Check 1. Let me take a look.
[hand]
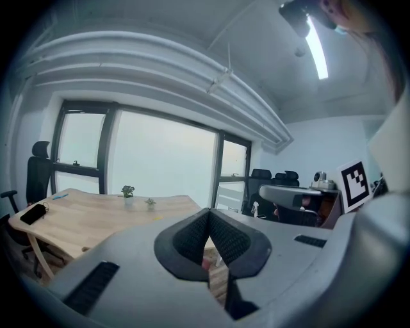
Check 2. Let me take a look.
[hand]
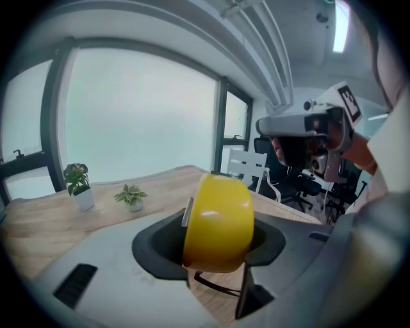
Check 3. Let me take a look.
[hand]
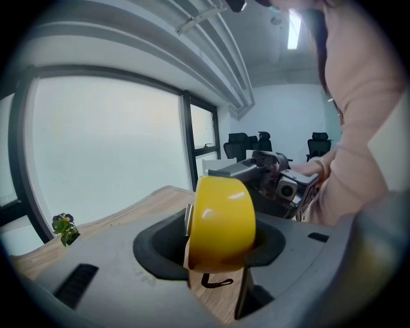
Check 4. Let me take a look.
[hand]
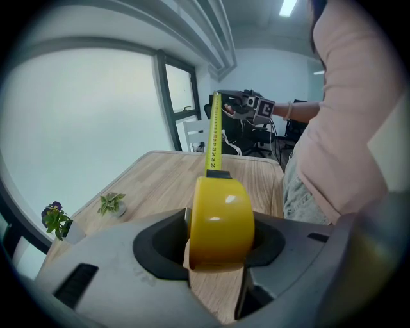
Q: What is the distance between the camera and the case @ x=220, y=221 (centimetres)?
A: 6.2 centimeters
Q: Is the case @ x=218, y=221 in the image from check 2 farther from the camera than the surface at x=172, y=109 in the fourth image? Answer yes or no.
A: no
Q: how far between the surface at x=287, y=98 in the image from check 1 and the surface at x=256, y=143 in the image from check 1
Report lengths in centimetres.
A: 184.3 centimeters
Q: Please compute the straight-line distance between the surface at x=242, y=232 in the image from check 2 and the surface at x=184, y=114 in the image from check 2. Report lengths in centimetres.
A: 104.6 centimeters
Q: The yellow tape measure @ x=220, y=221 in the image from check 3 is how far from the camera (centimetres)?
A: 6.2 centimeters
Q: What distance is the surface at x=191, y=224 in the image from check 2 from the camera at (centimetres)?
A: 6.1 centimeters
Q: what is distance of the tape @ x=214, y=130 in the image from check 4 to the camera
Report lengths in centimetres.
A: 14.2 centimeters
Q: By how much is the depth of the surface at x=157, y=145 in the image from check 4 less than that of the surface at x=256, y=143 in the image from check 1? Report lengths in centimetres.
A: 94.2 centimeters
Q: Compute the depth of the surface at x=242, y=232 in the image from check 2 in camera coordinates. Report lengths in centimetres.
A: 5.8 centimeters
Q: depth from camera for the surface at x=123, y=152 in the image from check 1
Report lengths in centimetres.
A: 100.6 centimeters
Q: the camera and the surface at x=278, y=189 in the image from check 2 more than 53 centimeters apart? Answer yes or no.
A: yes
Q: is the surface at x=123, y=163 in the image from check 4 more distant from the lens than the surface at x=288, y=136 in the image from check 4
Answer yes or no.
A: no
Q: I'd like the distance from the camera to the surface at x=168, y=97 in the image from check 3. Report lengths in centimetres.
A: 100.6 centimeters
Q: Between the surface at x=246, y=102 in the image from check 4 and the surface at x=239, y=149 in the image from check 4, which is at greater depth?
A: the surface at x=239, y=149 in the image from check 4
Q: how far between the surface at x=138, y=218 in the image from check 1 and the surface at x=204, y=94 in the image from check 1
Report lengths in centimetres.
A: 143.9 centimeters
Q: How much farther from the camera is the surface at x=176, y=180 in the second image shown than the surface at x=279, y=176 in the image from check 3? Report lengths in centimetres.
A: 33.3 centimeters
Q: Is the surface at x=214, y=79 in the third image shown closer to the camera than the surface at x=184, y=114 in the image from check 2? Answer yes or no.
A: no
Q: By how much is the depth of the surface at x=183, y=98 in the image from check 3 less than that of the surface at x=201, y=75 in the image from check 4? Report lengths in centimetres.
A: 30.5 centimeters
